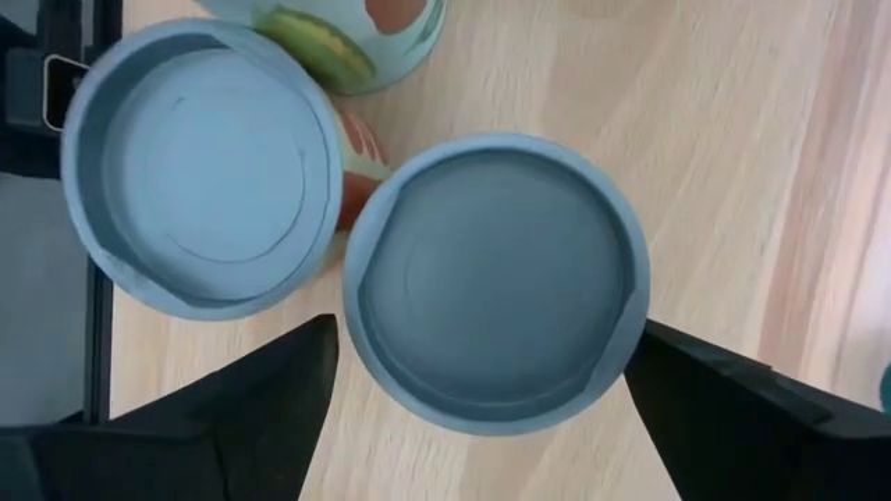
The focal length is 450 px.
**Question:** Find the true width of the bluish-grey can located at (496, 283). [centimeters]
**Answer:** About 6.3 cm across.

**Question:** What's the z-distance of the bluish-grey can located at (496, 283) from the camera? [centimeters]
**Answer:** 9.7 cm, roughly.

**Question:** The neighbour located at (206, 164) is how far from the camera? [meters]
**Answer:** I'd estimate 0.104 m.

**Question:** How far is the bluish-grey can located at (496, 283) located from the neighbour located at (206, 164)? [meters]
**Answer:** I'd say 0.072 m.

